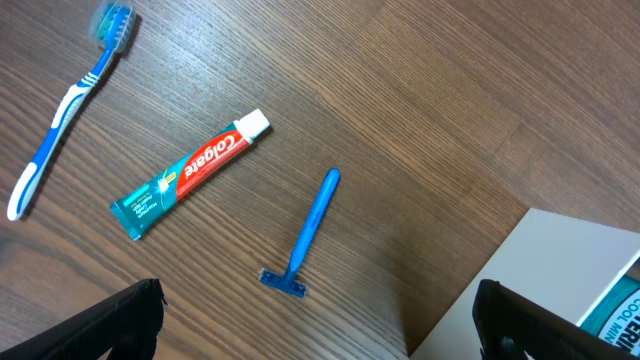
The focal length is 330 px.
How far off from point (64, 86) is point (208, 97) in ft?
0.357

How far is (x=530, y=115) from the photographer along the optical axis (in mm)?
296

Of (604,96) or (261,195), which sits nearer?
(261,195)

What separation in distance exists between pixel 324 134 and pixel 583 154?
0.249 metres

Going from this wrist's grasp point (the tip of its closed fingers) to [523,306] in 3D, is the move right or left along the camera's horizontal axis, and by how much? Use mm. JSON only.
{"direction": "right", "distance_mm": 48}

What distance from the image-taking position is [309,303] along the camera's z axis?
0.946 ft

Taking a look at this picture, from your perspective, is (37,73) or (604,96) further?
(604,96)

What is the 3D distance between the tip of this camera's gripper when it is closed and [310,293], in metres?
0.203

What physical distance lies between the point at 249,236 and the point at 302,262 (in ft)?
0.168

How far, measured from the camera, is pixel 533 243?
273 mm

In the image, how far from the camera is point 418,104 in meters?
0.282

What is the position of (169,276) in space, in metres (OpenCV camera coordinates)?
(-0.127, 0.080, 0.272)

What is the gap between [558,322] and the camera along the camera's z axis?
67 millimetres

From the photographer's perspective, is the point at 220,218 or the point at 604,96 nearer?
the point at 220,218

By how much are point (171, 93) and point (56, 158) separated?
10.3 cm

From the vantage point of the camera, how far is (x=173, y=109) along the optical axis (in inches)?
10.23

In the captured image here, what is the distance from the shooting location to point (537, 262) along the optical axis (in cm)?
25.6

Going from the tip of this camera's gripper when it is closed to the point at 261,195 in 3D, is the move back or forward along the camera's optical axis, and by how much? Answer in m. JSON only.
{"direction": "forward", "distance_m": 0.179}

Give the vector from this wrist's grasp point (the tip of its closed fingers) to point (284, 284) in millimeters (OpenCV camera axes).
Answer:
(-29, 53, 177)

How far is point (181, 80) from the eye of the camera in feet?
0.848

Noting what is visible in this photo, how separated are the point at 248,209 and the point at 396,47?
0.186 meters

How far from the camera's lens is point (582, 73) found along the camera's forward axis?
29.8 cm

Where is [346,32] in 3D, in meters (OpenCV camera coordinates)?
(0.022, -0.124, 0.270)

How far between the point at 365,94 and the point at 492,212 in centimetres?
16.1

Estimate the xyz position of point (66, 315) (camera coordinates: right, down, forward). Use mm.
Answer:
(-210, 111, 266)
